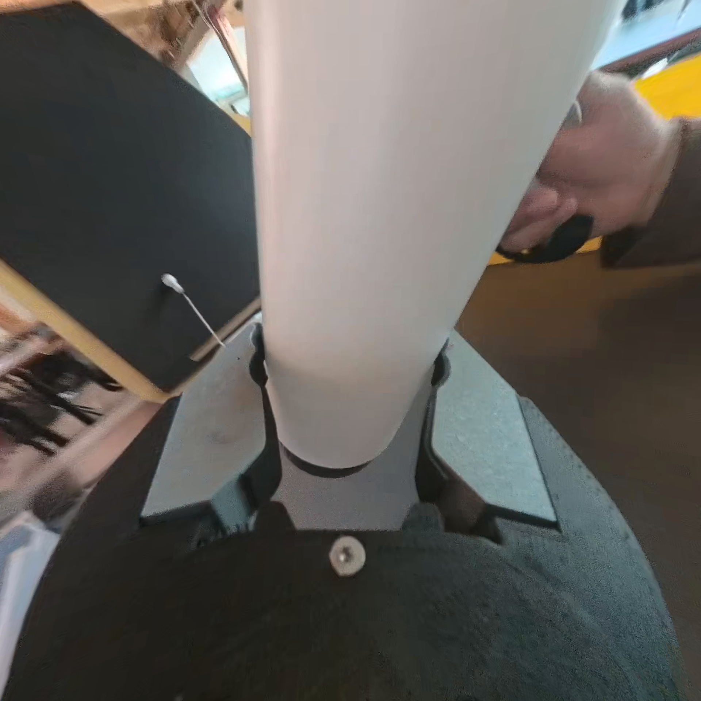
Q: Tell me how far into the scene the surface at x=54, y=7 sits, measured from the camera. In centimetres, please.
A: 35.3 centimetres
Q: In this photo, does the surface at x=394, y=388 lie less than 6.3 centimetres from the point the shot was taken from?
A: no
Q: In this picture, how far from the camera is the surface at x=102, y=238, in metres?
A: 0.268 metres
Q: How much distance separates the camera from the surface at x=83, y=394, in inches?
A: 118.2 inches
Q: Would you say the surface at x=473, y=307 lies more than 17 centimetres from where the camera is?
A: yes
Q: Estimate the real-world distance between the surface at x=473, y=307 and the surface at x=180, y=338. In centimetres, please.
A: 29.8 centimetres
